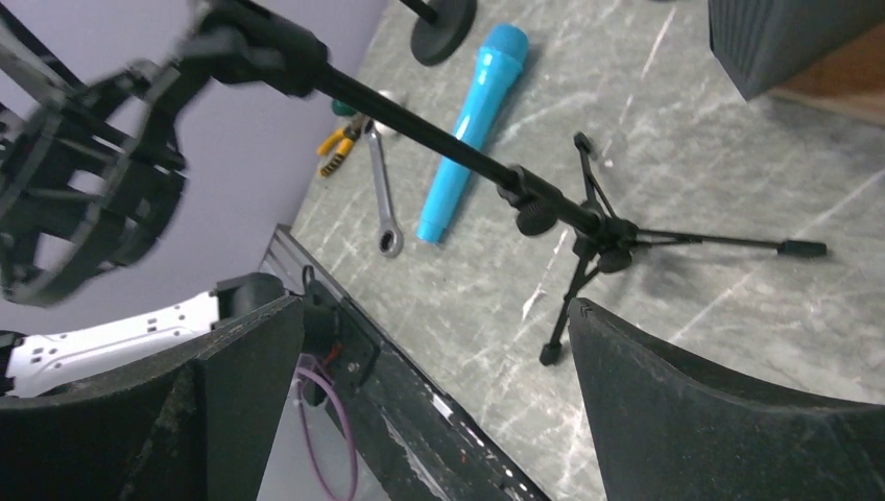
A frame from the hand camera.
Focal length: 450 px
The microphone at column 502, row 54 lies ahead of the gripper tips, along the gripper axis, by 35.1 centimeters.
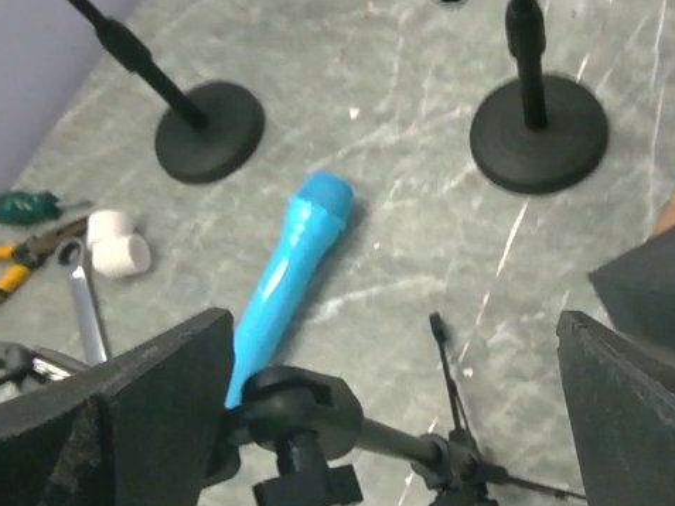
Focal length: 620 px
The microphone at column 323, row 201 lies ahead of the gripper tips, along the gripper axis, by 25.1 centimeters.
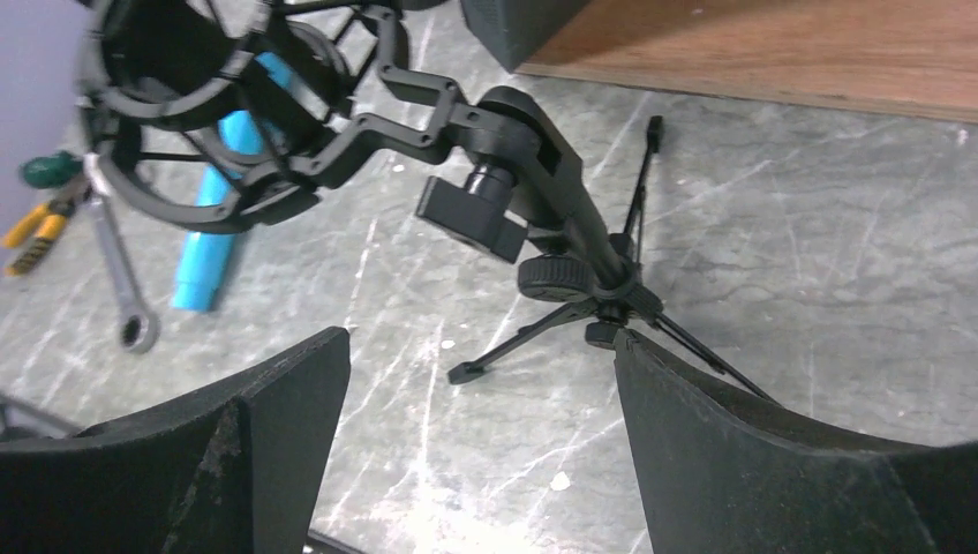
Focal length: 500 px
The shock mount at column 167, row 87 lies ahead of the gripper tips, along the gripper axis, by 4.7 centimeters.
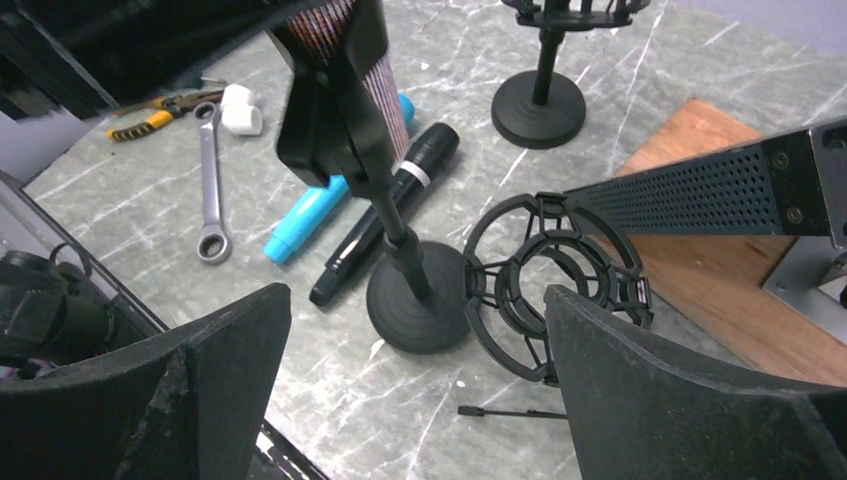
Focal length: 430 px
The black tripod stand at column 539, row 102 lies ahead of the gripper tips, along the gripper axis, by 35.8 centimeters.
